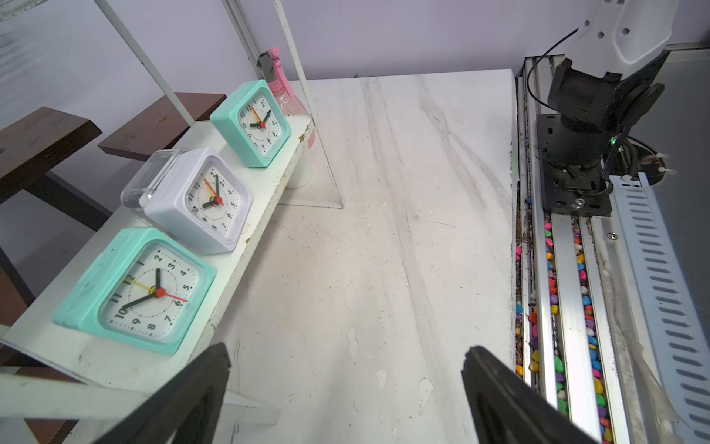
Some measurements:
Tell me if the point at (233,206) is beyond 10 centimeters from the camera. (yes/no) Yes.
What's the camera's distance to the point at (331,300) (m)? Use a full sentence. From where the picture was taken, the point at (331,300) is about 0.342 meters away.
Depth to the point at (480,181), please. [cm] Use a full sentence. The point at (480,181) has a depth from the camera of 39.9 centimeters.
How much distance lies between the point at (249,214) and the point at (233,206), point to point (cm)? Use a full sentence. Measured in 3D, the distance from the point at (249,214) to the point at (233,206) is 1.5 centimeters.
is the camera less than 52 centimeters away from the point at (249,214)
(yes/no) Yes.
